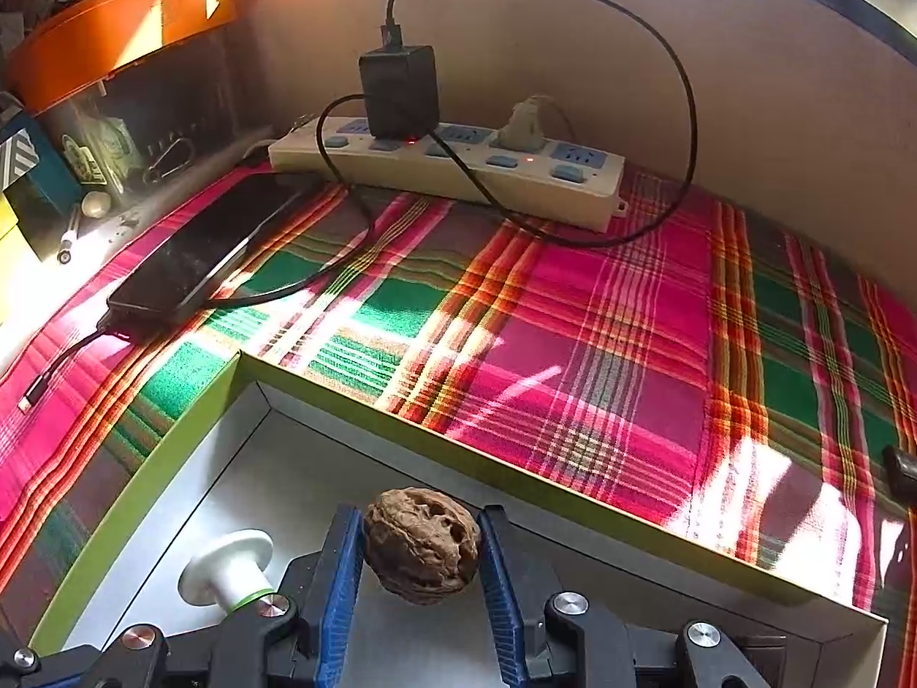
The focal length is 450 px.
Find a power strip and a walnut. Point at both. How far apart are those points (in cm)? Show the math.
Power strip: at (565, 181), depth ≈ 22.5 cm
Walnut: at (419, 537), depth ≈ 10.1 cm
Difference across the image ≈ 18.1 cm
Depth difference = 22.5 - 10.1 = 12.4 cm
Straight-line distance = √(difference across the image² + depth difference²) = √(18.1² + 12.4²) = 21.9 cm
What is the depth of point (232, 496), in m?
0.154
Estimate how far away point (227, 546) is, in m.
0.110
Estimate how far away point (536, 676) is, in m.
0.065
